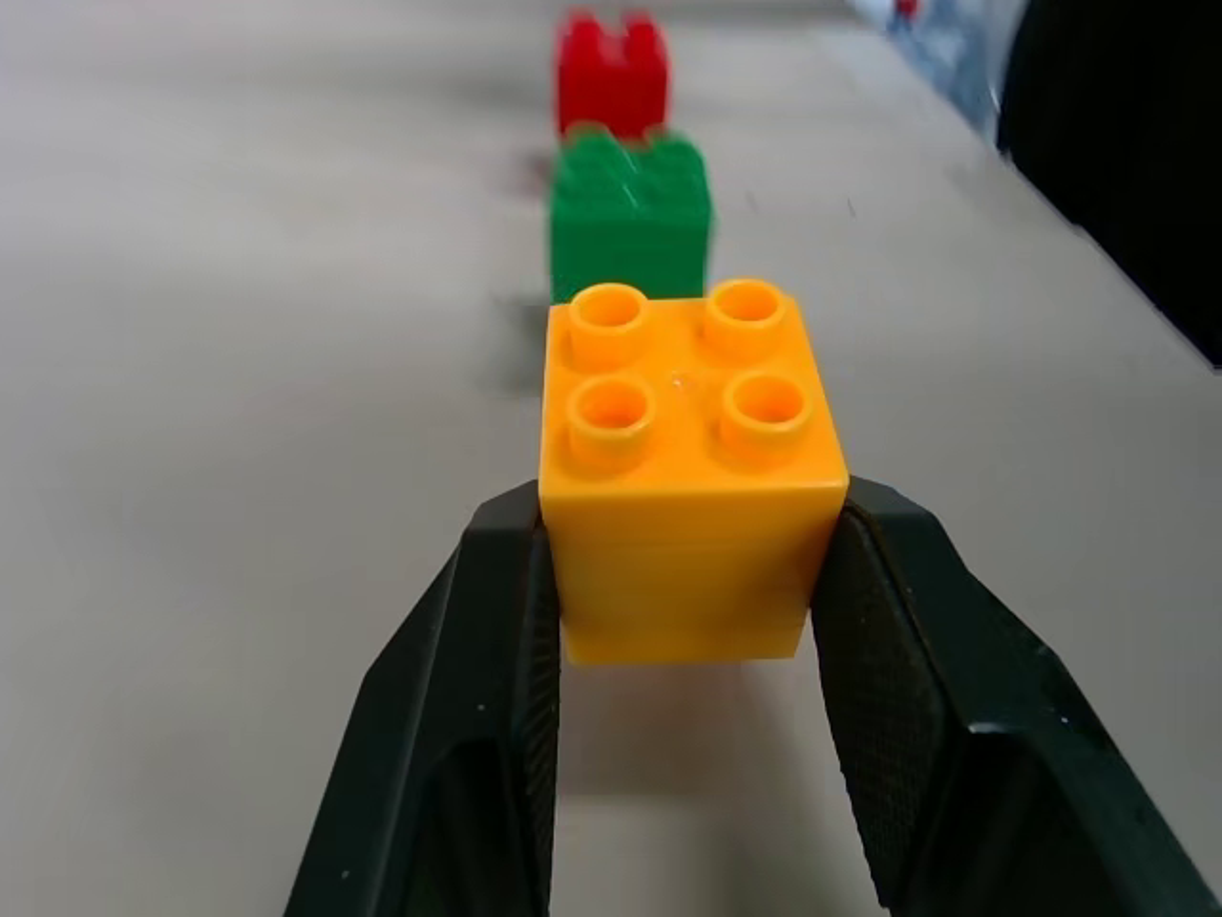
Input: Suppose the photo is turned upside down. Does the green cube at pixel x=631, y=205 end up nearer the bottom than the yellow-orange cube at pixel x=694, y=476?
Output: Yes.
Input: Scanning the photo bottom row first and moving up, which gets encountered later, the yellow-orange cube at pixel x=694, y=476 or the green cube at pixel x=631, y=205?
Output: The green cube.
Input: Which of the red cube at pixel x=613, y=75 or the yellow-orange cube at pixel x=694, y=476 could a straight wire from the camera reach using the shorter length?
Output: The yellow-orange cube.
